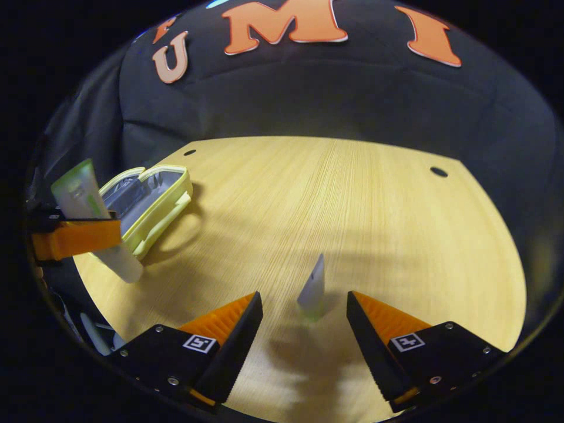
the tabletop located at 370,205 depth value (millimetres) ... 310
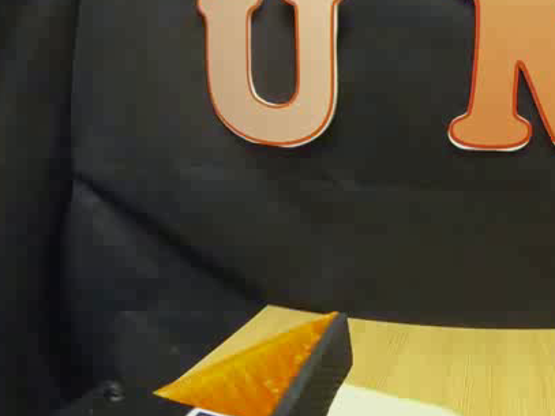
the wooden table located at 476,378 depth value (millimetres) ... 575
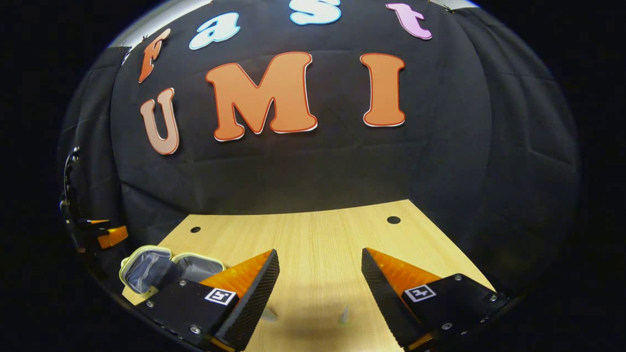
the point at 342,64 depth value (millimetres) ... 465
